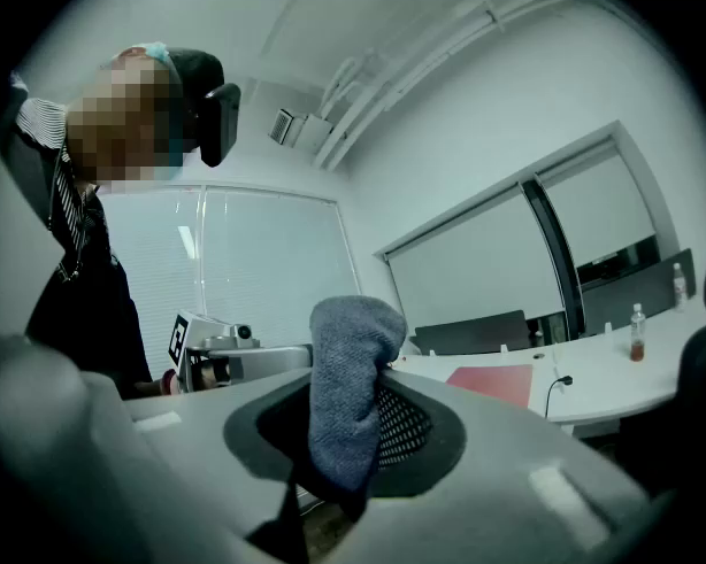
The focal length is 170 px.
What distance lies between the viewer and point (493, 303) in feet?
3.138

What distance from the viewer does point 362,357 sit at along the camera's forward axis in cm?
8.3

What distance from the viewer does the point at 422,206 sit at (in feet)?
3.770

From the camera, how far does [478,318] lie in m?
0.908

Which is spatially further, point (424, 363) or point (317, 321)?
point (424, 363)

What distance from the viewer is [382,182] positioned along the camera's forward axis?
140.8 centimetres

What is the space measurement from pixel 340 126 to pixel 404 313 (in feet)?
5.567

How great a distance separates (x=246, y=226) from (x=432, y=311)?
1.509 meters

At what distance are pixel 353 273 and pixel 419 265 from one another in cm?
54.8

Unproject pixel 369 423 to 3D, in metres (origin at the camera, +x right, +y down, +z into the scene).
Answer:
(0.009, 0.075, 0.077)

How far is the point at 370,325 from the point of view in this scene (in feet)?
0.290

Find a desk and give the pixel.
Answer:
(628, 377)

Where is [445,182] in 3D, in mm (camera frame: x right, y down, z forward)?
(618, -670, 991)

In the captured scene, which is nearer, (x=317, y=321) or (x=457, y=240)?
(x=317, y=321)

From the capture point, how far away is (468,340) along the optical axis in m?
0.966

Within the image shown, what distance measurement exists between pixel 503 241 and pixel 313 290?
1290mm

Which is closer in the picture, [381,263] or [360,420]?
[360,420]

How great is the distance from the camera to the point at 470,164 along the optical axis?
83.8cm
